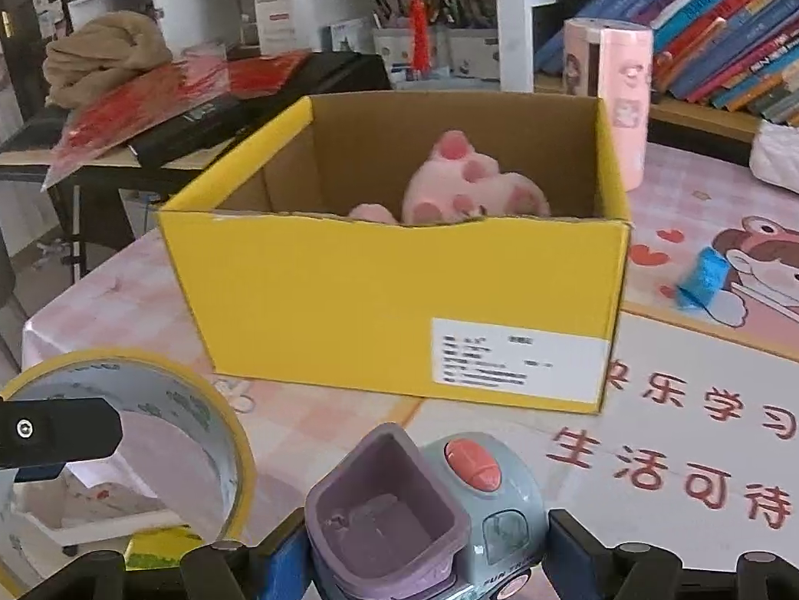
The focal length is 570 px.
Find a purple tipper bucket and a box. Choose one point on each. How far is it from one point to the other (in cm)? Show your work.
Purple tipper bucket: at (386, 527), depth ~ 12.0 cm
Box: at (488, 309), depth ~ 27.3 cm
Difference in the image plane ~ 7.7 cm
Depth difference = 27.3 - 12.0 = 15.3 cm
Distance = sqrt(difference in the image plane**2 + depth difference**2) = sqrt(7.7**2 + 15.3**2) = 17.1 cm
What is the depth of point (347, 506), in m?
0.123
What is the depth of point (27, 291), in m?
1.970
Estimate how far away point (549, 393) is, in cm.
30.4
